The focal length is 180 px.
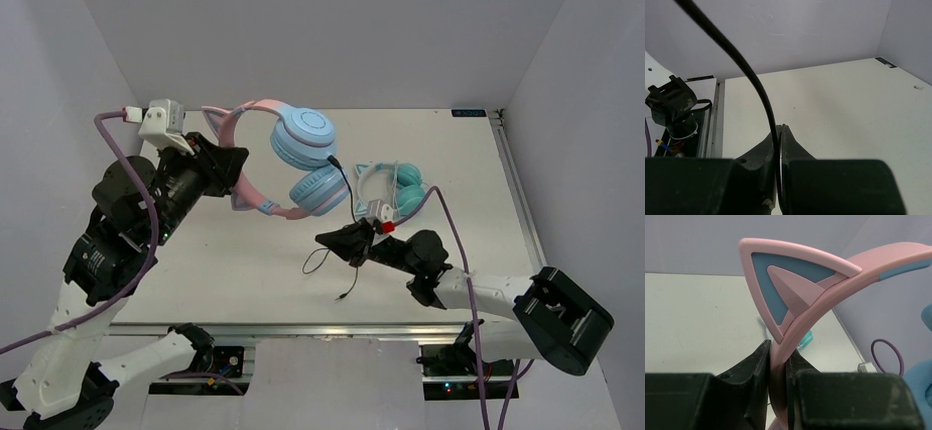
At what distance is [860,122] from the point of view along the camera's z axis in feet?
1.556

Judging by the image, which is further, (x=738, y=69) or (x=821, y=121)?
(x=738, y=69)

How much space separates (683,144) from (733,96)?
0.745 feet

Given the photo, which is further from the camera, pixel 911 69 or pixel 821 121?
pixel 911 69

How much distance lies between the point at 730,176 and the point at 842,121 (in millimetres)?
472

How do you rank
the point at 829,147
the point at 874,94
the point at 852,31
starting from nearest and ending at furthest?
the point at 829,147, the point at 874,94, the point at 852,31

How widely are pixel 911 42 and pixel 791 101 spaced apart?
514mm

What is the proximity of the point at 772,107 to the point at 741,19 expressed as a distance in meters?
0.330

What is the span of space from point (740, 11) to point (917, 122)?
0.635 meters

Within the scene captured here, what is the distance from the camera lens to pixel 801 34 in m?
0.682

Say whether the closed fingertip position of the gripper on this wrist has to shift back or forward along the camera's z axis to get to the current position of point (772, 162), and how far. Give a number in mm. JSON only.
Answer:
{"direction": "back", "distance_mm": 72}

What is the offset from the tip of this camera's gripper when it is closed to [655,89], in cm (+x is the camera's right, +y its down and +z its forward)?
(-25.1, -5.6, 18.6)

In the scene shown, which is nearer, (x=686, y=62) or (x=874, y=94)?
(x=874, y=94)

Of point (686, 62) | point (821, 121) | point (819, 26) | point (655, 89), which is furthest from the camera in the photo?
point (819, 26)

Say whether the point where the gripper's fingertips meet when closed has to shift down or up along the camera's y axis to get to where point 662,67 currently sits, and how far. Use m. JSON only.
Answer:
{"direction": "up", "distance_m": 0.104}

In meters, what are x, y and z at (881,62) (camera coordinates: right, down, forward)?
(0.407, -0.206, 0.759)

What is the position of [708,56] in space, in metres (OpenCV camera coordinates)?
(-0.296, -0.198, 0.643)

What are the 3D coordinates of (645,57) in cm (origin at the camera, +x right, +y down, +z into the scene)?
(-27.4, -10.1, 33.3)

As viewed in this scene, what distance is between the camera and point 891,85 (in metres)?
0.614

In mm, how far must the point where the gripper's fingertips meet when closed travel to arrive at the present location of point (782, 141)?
45

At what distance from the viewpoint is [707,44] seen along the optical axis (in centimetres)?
61.7

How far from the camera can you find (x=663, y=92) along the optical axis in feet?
1.131

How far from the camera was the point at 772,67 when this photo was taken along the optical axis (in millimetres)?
734

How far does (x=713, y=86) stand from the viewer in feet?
2.085

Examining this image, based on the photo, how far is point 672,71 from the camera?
642 mm

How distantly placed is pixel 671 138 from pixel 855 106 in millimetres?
506

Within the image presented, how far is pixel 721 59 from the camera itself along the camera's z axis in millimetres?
663
